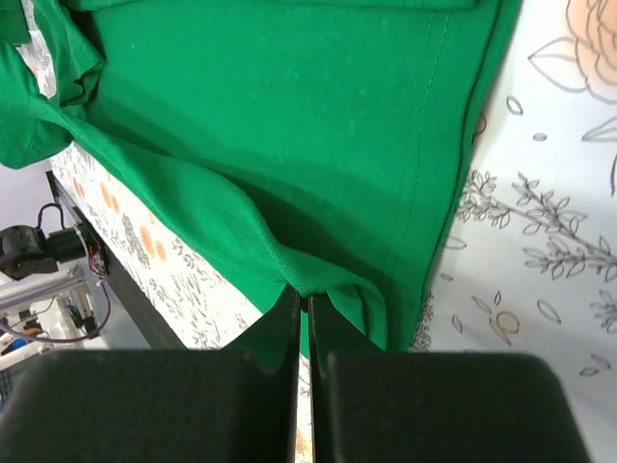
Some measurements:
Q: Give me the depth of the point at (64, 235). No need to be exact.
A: 27 in.
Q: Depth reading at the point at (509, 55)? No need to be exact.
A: 4 in.
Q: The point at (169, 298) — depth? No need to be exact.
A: 17 in.
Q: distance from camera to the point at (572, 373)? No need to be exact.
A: 4 in.
